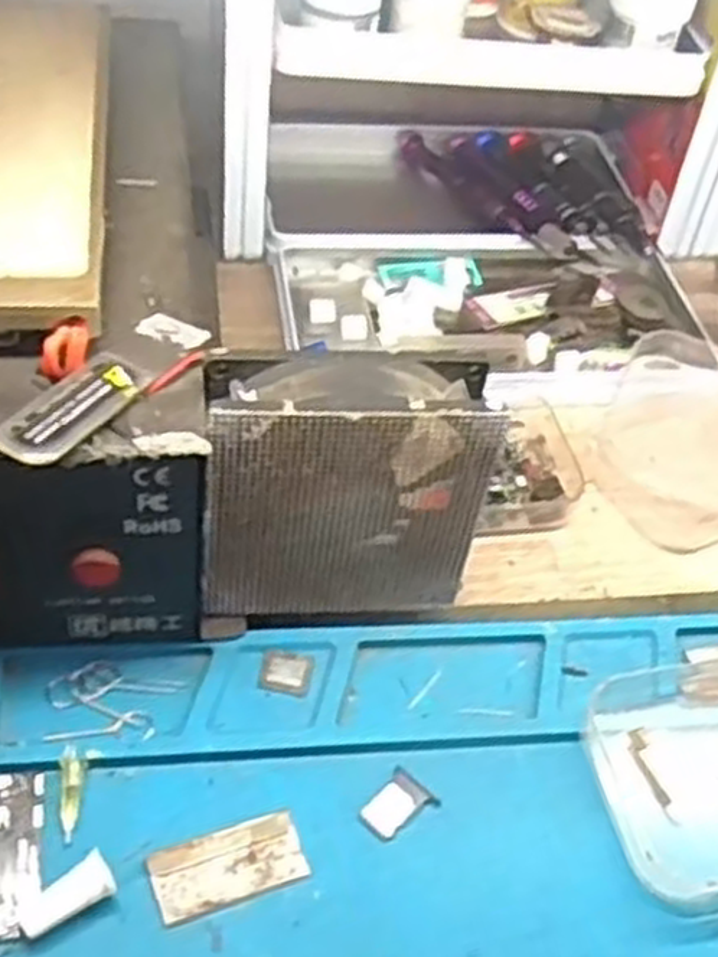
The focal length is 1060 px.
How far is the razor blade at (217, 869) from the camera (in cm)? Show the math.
Endpoints: (152, 893), (301, 842)
Physical span ≈ 4.0 cm
Apparent span = √((301 − 152)² + (893 − 842)²) = 157 px
Distance from the camera = focal length × physical span / apparent span = 1060 × 4.0 / 157 = 27.0 cm
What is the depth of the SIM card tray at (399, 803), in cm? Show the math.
Endpoints: (420, 783), (373, 834)
Physical span ≈ 1.9 cm
Apparent span = √((420 − 373)² + (834 − 783)²) = 69 px
Distance from the camera = focal length × physical span / apparent span = 1060 × 1.9 / 69 = 29.2 cm
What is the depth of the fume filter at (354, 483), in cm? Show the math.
Endpoints: (205, 474), (492, 472)
Physical span ≈ 8.4 cm
Apparent span = √((492 − 205)² + (474 − 472)²) = 287 px
Distance from the camera = focal length × physical span / apparent span = 1060 × 8.4 / 287 = 31.0 cm
